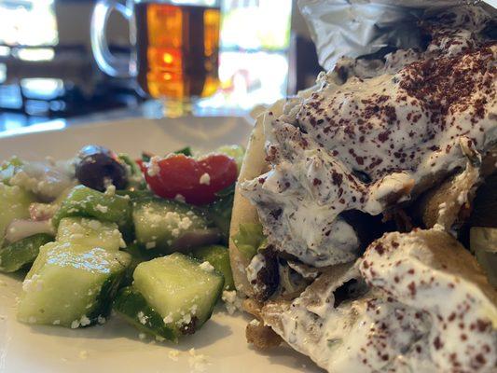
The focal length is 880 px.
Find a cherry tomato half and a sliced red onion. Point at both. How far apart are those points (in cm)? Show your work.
Cherry tomato half: at (190, 176), depth ≈ 26.4 cm
Sliced red onion: at (197, 239), depth ≈ 25.5 cm
Offset across the image ≈ 1.8 cm
Depth offset = 26.4 − 25.5 = 0.9 cm
Straight-line distance = √(offset across the image² + depth offset²) = √(1.8² + 0.9²) = 2.0 cm
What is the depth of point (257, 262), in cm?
23.0
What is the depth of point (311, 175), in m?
0.209
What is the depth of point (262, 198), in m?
0.221
